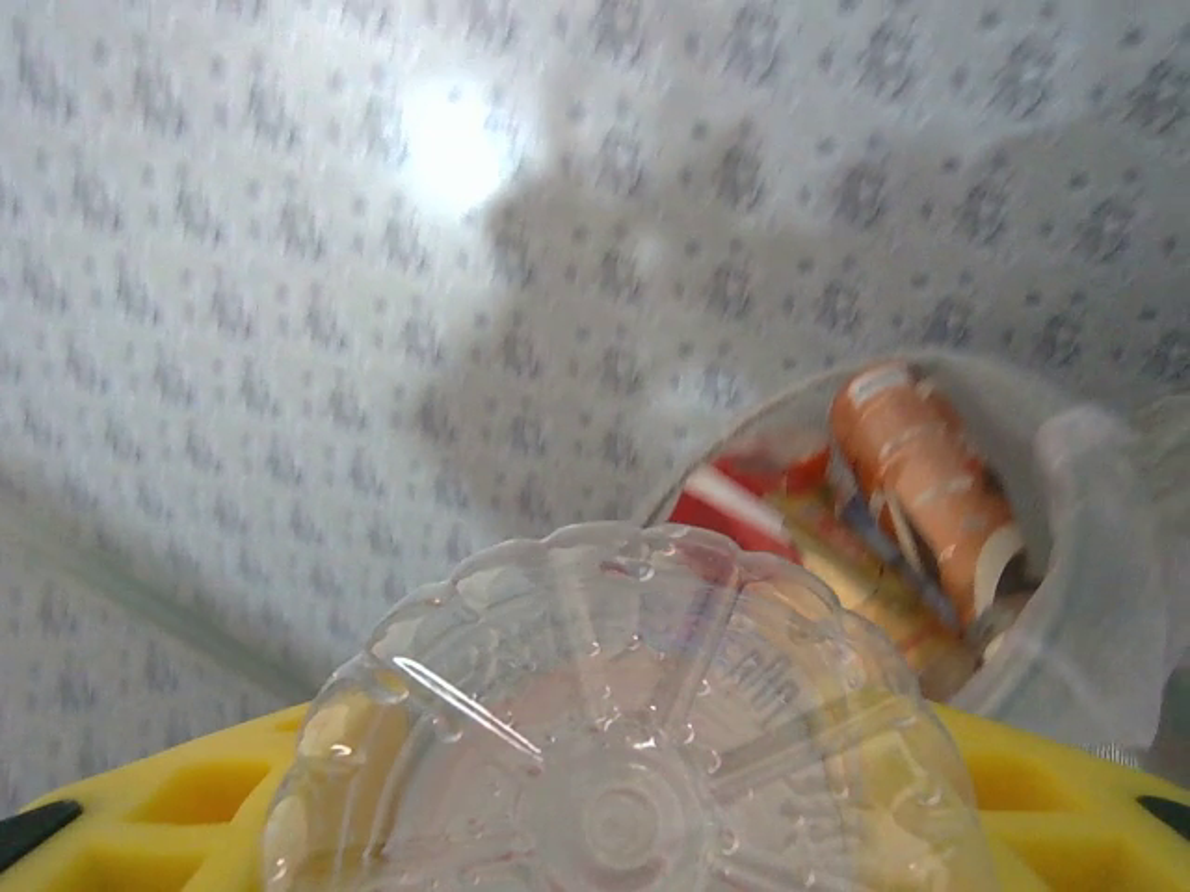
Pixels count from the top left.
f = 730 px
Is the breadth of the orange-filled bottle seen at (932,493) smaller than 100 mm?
Yes.
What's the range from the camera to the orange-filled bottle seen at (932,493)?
~31.0 cm.
